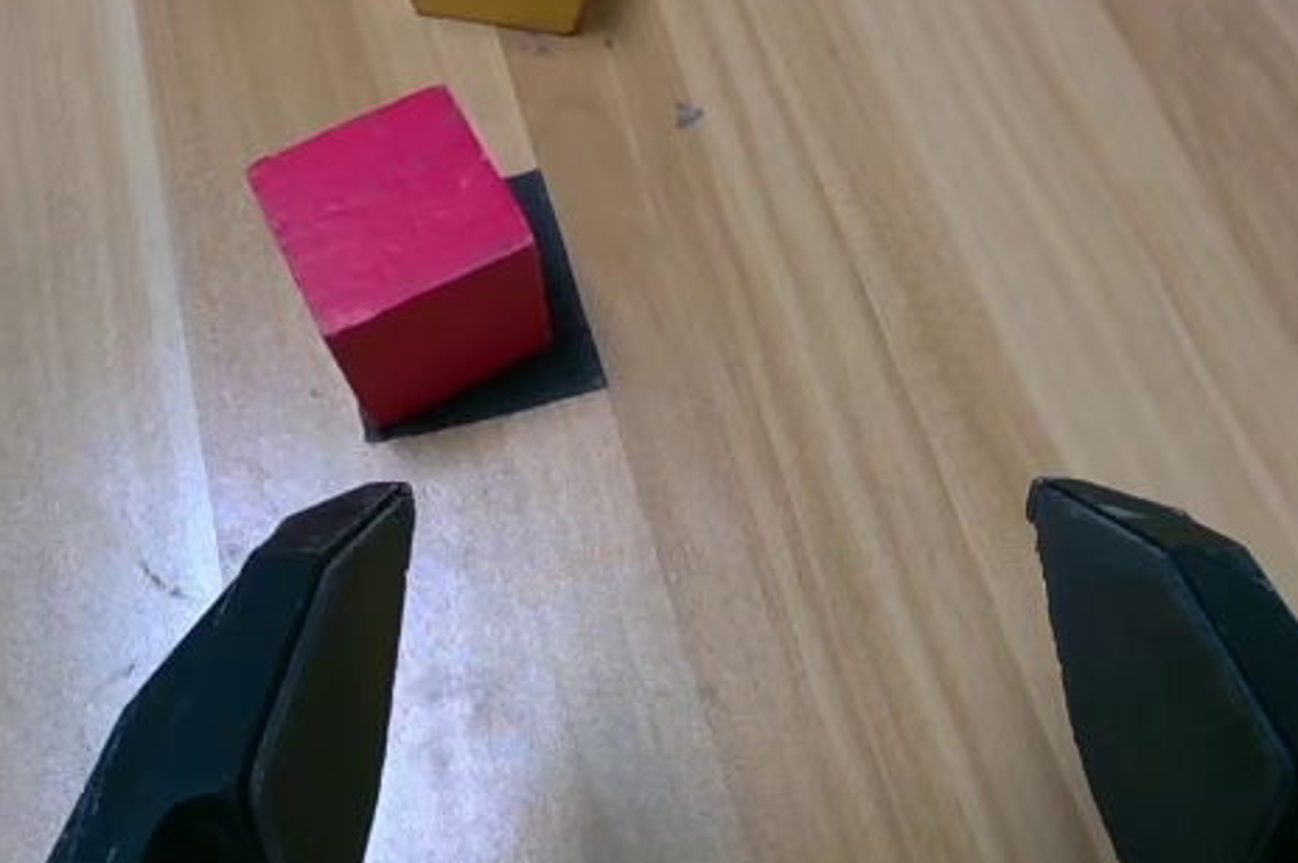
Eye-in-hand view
[request] The red block at x=402, y=228: how wide in inches? Answer in JSON.
[reply] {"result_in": 1.5}
[request] Report the depth value at the red block at x=402, y=228. [inches] Answer in JSON.
[reply] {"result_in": 7.4}
